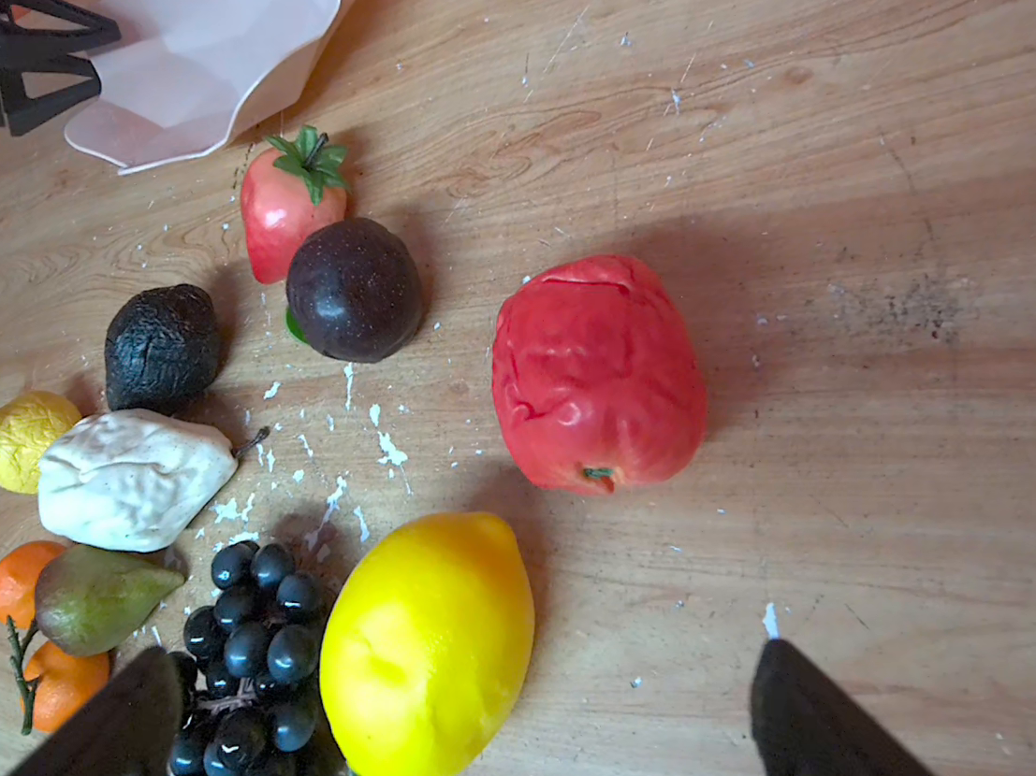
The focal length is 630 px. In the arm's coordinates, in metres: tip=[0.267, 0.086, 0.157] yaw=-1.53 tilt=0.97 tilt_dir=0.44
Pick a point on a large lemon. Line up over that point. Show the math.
Large lemon: pixel (428, 630)
Going straight down, the gripper lands at: (686, 636)
Offset right in the image ≈ -0.066 m
Offset up in the image ≈ 0.002 m
Image right, in the arm's axes = (cos(yaw), sin(yaw)) = (cos(-1.53), sin(-1.53)) = (0.041, -0.999)
Image up, in the arm's axes = (-sin(yaw), cos(yaw)) = (0.999, 0.041)
Move = offset right · image right + offset up · image up = -0.066 · (0.041, -0.999) + 0.002 · (0.999, 0.041) = (-0.001, 0.066) m
New position = tip + move = (0.267, 0.086) + (-0.001, 0.066) = (0.266, 0.152) m
Distance to move = √((-0.001)² + 0.066²) = 0.066 m
Lined up before moving (within 0.02 m)? 0.066 ≥ 0.02, so no
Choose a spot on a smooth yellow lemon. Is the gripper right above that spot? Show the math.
Smooth yellow lemon: pixel (10, 432)
Going straight down, the gripper lands at: (686, 636)
Offset right in the image ≈ -0.369 m
Offset up in the image ≈ 0.094 m
Image right, in the arm's axes = (cos(yaw), sin(yaw)) = (cos(-1.53), sin(-1.53)) = (0.041, -0.999)
Image up, in the arm's axes = (-sin(yaw), cos(yaw)) = (0.999, 0.041)
Move = offset right · image right + offset up · image up = -0.369 · (0.041, -0.999) + 0.094 · (0.999, 0.041) = (0.079, 0.372) m
New position = tip + move = (0.267, 0.086) + (0.079, 0.372) = (0.346, 0.458) m
Distance to move = √(0.079² + 0.372²) = 0.380 m
Lined up (within 0.02 m)? 0.380 ≥ 0.02, so no
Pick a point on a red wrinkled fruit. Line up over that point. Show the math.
Red wrinkled fruit: pixel (596, 369)
Going straight down, the gripper lands at: (686, 636)
Offset right in the image ≈ -0.002 m
Offset up in the image ≈ 0.069 m
Image right, in the arm's axes = (cos(yaw), sin(yaw)) = (cos(-1.53), sin(-1.53)) = (0.041, -0.999)
Image up, in the arm's axes = (-sin(yaw), cos(yaw)) = (0.999, 0.041)
Move = offset right · image right + offset up · image up = -0.002 · (0.041, -0.999) + 0.069 · (0.999, 0.041) = (0.069, 0.005) m
New position = tip + move = (0.267, 0.086) + (0.069, 0.005) = (0.336, 0.091) m
Distance to move = √(0.069² + 0.005²) = 0.069 m
Lined up before moving (within 0.02 m)? 0.069 ≥ 0.02, so no
